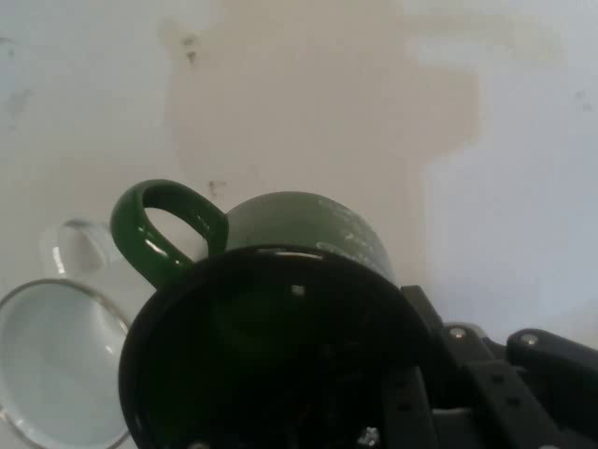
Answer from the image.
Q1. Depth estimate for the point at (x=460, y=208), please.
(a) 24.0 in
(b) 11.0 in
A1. (b)

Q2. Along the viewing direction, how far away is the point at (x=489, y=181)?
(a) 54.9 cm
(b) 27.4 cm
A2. (b)

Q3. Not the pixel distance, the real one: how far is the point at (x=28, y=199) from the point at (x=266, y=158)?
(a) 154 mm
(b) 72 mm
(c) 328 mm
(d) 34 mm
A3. (a)

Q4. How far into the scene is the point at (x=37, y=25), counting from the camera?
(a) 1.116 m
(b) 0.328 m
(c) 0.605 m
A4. (b)

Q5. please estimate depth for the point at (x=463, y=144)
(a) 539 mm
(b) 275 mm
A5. (b)

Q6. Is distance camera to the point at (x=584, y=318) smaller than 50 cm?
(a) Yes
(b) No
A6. (a)

